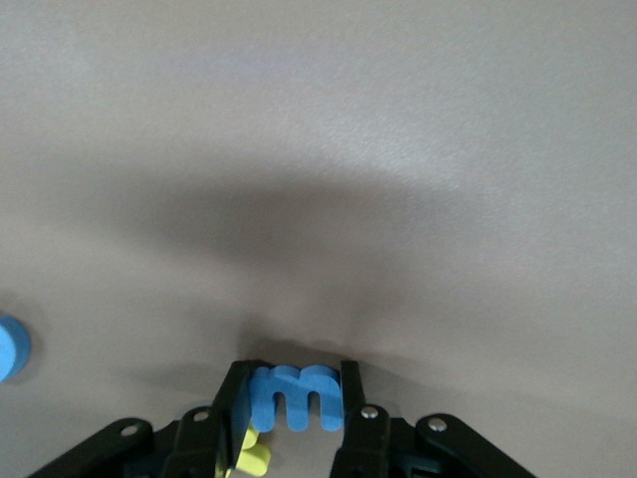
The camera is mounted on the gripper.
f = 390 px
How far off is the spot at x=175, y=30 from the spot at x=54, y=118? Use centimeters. 6 centimeters
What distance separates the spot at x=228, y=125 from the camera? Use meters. 0.14 meters
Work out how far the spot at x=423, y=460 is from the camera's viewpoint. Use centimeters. 10 centimeters
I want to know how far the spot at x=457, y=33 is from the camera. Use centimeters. 13 centimeters
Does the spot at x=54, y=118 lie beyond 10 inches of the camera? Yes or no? No
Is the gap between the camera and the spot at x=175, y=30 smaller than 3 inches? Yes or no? No
